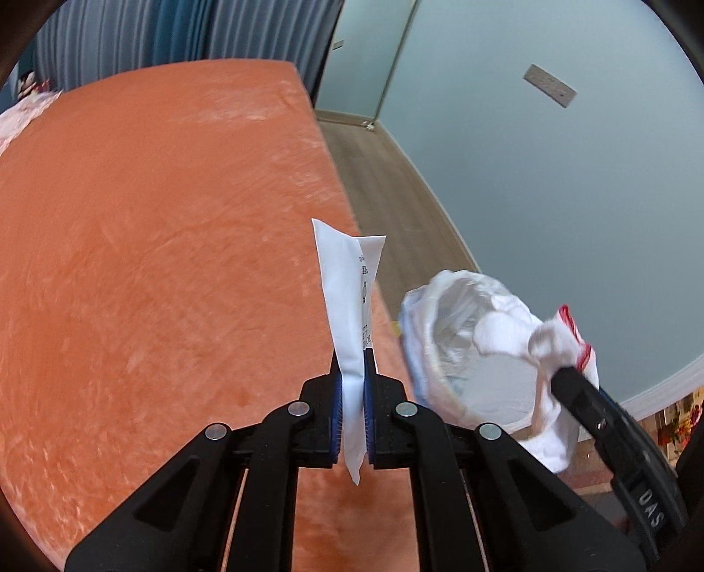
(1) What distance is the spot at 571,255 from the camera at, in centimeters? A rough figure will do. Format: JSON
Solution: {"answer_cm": 72}
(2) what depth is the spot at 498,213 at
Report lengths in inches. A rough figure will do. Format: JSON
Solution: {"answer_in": 40}
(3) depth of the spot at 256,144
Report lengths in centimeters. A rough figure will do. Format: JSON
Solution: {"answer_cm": 47}
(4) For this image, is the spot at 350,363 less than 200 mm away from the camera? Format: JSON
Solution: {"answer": true}
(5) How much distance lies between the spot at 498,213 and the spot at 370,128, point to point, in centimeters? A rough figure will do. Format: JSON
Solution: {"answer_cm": 128}
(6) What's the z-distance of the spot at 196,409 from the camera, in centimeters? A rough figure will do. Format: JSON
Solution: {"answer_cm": 21}
